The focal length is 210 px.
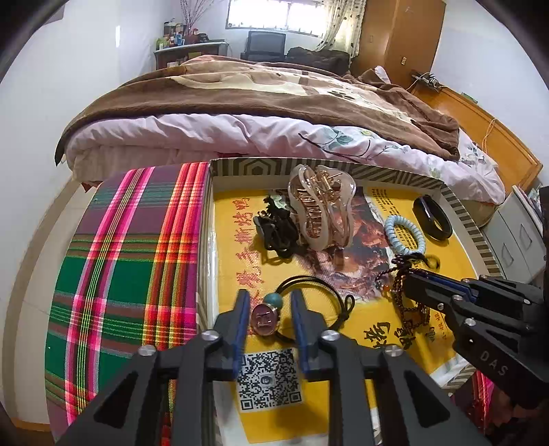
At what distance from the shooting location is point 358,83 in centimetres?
127.3

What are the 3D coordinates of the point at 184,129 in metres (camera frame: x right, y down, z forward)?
(-0.202, -0.254, 0.406)

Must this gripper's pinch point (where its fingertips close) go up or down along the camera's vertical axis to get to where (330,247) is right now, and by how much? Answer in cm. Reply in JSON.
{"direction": "up", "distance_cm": 2.8}

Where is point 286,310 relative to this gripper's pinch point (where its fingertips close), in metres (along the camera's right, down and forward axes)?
(0.010, 0.012, 0.006)

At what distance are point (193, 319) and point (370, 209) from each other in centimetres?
20.0

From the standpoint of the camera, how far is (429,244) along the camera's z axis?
0.191 metres

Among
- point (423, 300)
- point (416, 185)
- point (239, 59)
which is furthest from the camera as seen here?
point (239, 59)

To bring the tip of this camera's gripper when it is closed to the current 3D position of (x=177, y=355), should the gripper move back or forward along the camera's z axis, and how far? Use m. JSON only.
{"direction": "back", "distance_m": 0.061}

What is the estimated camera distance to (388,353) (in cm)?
6.2

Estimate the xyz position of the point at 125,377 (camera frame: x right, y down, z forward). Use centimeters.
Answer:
(-5.1, 4.8, 4.8)

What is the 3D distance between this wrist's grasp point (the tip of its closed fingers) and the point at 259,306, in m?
0.011

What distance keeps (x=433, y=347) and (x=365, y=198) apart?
17.3cm

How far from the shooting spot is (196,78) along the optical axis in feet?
1.795

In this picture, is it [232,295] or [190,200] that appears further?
[190,200]

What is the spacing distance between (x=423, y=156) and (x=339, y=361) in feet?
2.367

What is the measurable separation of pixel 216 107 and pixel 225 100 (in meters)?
0.070

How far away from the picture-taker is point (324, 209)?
14.6cm

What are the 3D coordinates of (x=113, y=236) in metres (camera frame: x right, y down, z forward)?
(-0.147, -0.003, 0.155)

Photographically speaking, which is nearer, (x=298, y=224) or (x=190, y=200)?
(x=298, y=224)

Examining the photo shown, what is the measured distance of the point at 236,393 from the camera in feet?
0.330

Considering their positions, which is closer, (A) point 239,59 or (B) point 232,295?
(B) point 232,295

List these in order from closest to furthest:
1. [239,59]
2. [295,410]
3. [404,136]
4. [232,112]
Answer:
[295,410]
[232,112]
[404,136]
[239,59]

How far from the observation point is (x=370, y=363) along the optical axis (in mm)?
63

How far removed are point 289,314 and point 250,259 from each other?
50 mm

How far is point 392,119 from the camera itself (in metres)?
0.709

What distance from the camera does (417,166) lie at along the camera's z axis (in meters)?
0.478

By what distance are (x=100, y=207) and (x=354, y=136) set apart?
54.7cm
